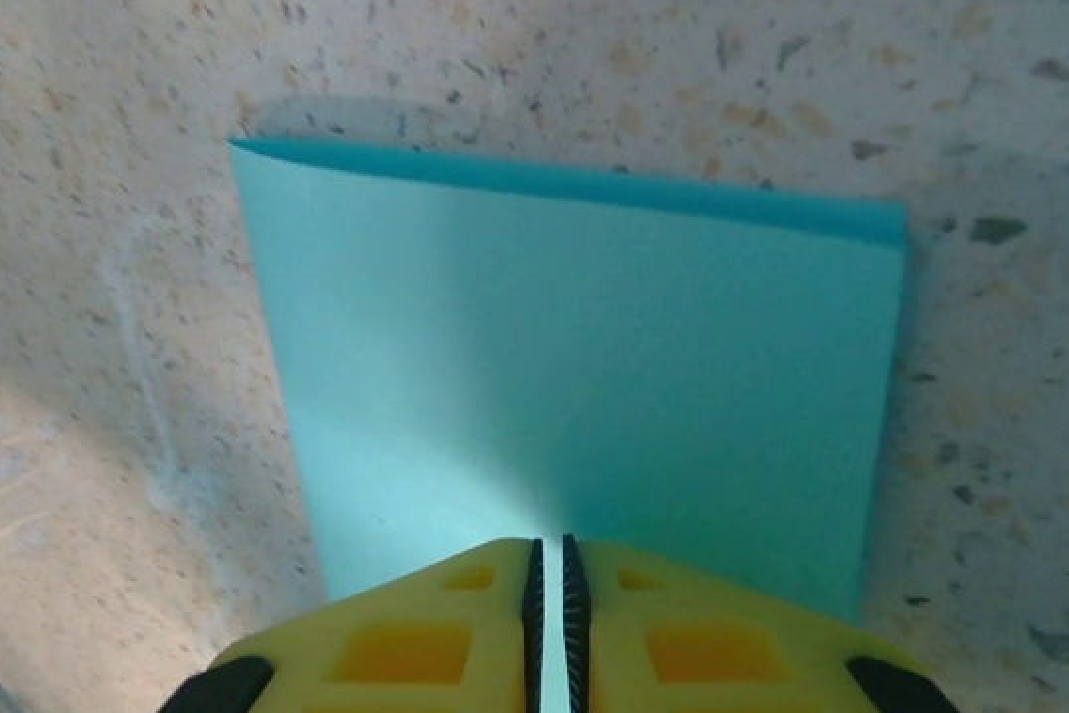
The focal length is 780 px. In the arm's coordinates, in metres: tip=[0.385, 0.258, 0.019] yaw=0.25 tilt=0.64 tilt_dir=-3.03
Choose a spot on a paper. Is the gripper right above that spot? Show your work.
Paper: pixel (528, 350)
Going straight down, the gripper lands at: (591, 539)
Offset right in the picture ≈ -0.009 m
Offset up in the picture ≈ 0.024 m
Picture right, in the arm's axes = (cos(yaw), sin(yaw)) = (cos(0.25), sin(0.25)) = (0.969, 0.247)
Picture up, in the arm's axes = (-sin(yaw), cos(yaw)) = (-0.247, 0.969)
Move = offset right × picture right + offset up × picture up = -0.009 × (0.969, 0.247) + 0.024 × (-0.247, 0.969) = (-0.015, 0.021) m
New position = tip + move = (0.385, 0.258) + (-0.015, 0.021) = (0.370, 0.279) m
Length of the move = √((-0.015)² + 0.021²) = 0.026 m
Lined up (within 0.02 m)? 0.026 ≥ 0.02, so no
